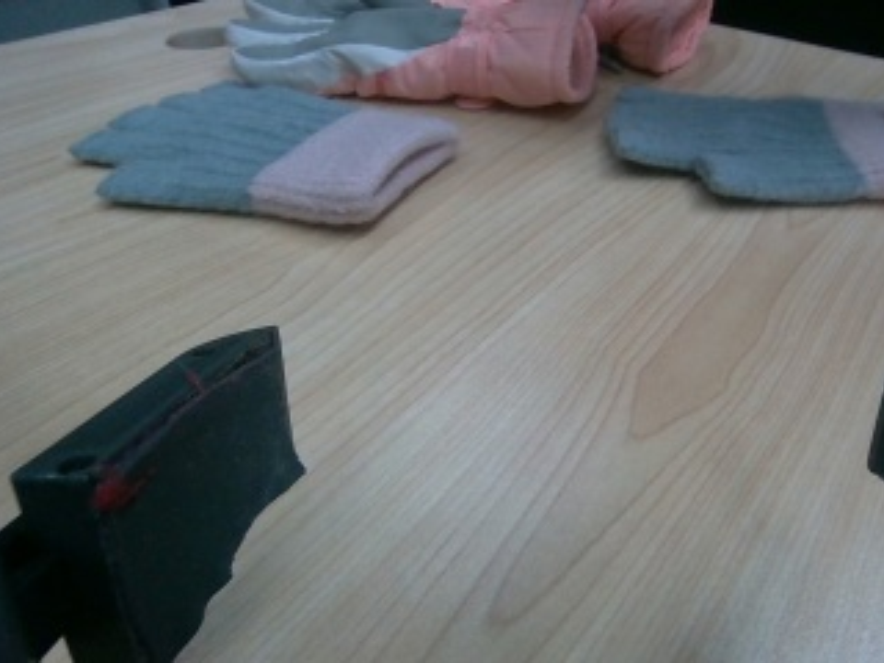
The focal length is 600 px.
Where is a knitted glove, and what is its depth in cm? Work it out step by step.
Position in the image: (509, 51)
Edge pixels: (234, 67), (596, 50)
Size in pixels = √((596 − 234)² + (67 − 50)²) = 362 px
True size ≈ 18.7 cm
Distance = focal length × true size / size in pixels = 600 × 18.7 / 362 = 31.0 cm
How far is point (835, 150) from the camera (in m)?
0.261
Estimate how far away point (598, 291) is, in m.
0.203
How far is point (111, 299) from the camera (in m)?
0.194
